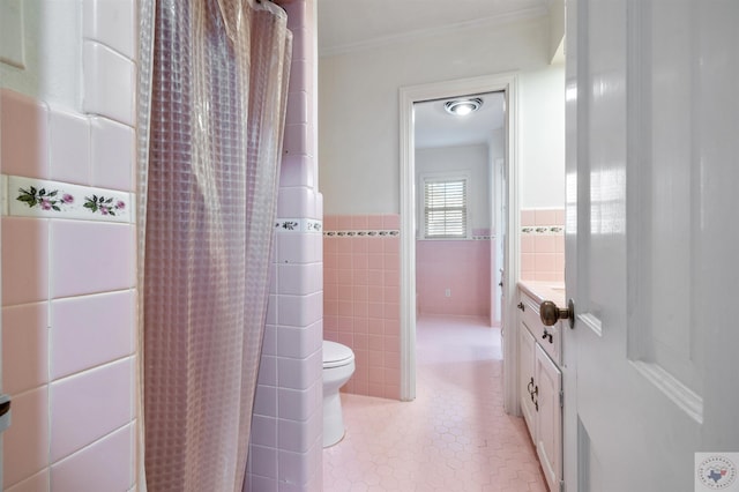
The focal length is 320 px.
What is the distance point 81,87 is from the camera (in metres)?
0.42

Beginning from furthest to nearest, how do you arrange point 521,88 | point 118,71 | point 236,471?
point 521,88 → point 236,471 → point 118,71

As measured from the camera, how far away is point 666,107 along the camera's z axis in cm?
37

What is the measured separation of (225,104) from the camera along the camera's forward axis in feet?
2.83

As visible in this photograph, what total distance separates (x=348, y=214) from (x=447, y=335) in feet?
7.00

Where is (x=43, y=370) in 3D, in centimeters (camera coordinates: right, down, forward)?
(-40, 15, 38)

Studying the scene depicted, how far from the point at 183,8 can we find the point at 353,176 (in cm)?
155

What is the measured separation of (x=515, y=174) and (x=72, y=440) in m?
2.14

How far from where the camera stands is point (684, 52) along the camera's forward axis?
0.33 m

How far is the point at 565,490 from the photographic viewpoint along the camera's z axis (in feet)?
2.53

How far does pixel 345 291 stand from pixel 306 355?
46.7 inches

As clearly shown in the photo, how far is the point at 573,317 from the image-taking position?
0.69 metres

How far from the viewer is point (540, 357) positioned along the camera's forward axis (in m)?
1.36

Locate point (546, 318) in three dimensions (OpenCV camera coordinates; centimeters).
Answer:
(39, 16, 70)

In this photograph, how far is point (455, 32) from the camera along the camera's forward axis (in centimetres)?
202

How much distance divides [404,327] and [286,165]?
55.9 inches

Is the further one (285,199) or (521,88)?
(521,88)

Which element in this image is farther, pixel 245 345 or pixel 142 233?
pixel 245 345

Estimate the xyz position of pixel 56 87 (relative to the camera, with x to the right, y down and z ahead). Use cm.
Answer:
(-40, -20, 41)

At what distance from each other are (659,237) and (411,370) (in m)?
1.96

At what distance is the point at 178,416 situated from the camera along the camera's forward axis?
0.74 meters

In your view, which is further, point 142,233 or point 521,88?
point 521,88

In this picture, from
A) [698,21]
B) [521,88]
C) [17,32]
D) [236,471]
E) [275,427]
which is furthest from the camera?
[521,88]
